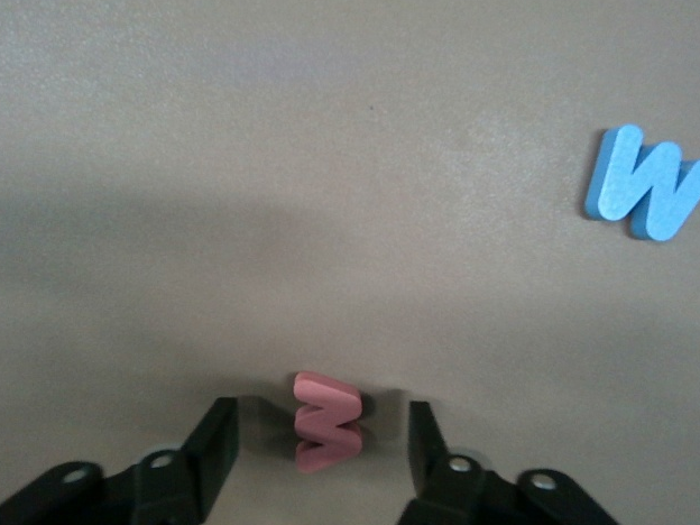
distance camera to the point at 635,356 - 161 mm
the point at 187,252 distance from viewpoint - 147 mm
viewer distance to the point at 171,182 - 143 mm
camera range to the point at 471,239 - 151 mm
